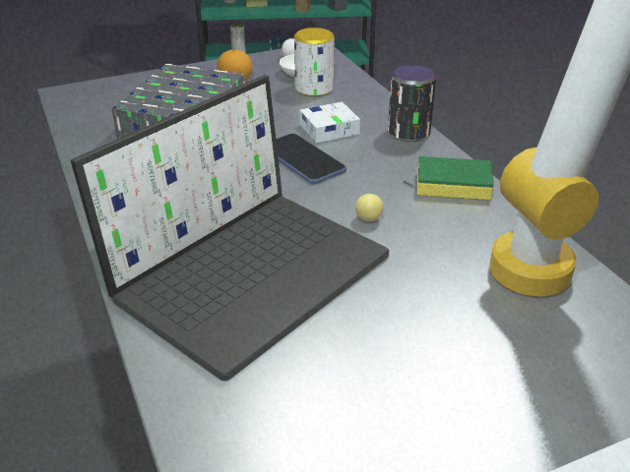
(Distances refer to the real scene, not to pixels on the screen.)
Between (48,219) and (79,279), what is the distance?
0.349 m

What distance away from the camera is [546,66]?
3302 mm

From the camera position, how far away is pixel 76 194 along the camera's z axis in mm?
1099

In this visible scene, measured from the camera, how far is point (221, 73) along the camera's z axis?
131.8 centimetres

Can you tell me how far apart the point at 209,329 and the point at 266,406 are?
127 millimetres

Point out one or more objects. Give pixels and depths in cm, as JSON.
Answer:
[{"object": "box", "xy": [330, 122], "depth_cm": 122.6}, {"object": "ball", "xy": [369, 207], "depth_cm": 101.4}]

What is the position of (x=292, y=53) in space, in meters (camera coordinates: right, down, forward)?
(-0.046, -0.377, 1.496)

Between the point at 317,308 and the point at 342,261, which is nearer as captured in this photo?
the point at 317,308

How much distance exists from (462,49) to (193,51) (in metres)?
1.284

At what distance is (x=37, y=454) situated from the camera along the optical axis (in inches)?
62.20

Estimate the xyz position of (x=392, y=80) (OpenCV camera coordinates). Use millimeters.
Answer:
(127, -257, 1194)

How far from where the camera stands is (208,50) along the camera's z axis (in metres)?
2.911

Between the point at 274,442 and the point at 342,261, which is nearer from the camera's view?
the point at 274,442

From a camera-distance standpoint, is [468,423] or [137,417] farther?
[137,417]

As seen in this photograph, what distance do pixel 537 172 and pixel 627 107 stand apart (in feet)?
7.845

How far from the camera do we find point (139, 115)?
46.96 inches

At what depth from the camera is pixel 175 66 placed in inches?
52.88

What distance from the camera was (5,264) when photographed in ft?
6.969
